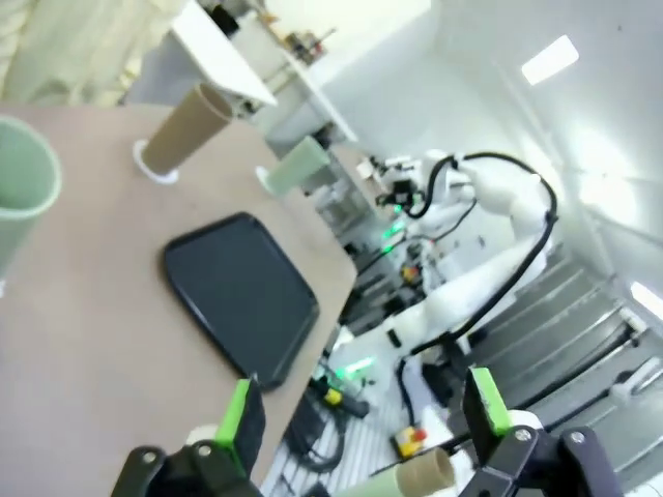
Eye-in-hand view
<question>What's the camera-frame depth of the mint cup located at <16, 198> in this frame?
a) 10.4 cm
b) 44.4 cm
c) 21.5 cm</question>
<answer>c</answer>
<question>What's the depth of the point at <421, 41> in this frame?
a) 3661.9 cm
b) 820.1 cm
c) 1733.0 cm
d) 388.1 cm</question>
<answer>d</answer>
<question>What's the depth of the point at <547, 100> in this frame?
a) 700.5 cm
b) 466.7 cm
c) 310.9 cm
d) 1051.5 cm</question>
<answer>c</answer>
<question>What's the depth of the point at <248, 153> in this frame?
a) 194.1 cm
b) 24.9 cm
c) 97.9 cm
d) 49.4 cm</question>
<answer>c</answer>
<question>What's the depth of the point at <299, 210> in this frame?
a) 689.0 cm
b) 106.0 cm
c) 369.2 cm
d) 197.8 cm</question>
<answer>b</answer>
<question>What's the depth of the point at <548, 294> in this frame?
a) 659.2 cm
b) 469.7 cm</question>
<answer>b</answer>
